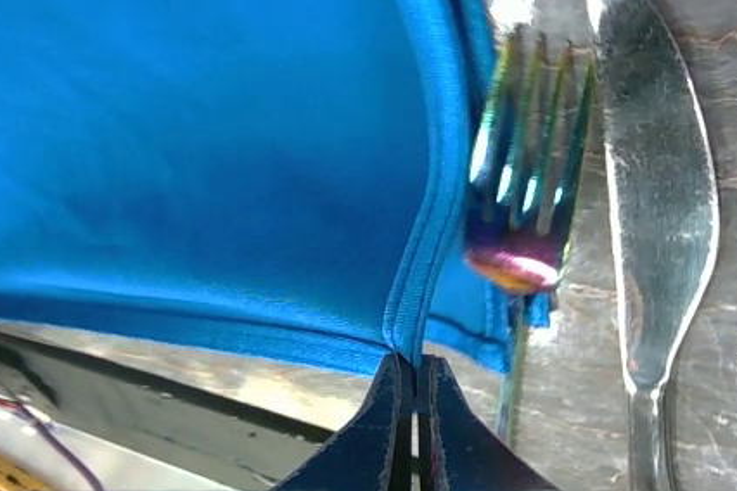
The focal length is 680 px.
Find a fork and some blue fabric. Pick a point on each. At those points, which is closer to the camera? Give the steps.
Fork: at (521, 201), depth ~ 14.5 cm
Blue fabric: at (182, 89), depth ~ 16.9 cm
Depths: 14.5 < 16.9
Answer: fork
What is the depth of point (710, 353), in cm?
17.5
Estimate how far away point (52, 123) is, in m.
0.198
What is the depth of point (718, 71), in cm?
11.9
